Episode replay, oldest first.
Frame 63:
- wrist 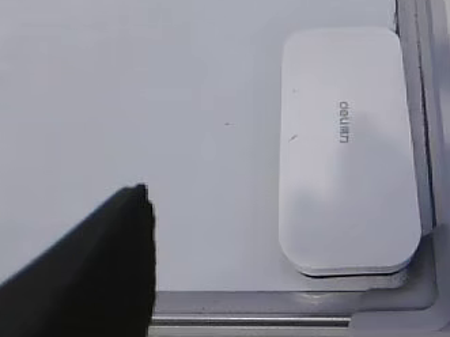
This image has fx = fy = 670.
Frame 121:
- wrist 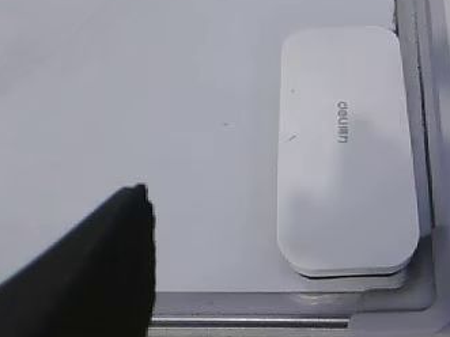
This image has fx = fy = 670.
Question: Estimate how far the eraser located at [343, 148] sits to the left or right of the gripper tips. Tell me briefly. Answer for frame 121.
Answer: Just about 0.6 inches to the right.

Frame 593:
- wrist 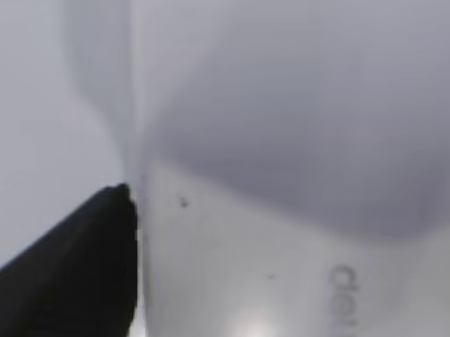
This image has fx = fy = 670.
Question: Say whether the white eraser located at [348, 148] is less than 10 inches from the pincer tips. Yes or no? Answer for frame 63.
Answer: yes

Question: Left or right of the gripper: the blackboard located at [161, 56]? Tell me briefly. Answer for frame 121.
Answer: Confirmed: left.

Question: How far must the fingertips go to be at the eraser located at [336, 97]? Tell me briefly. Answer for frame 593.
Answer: That's about 1.2 inches.

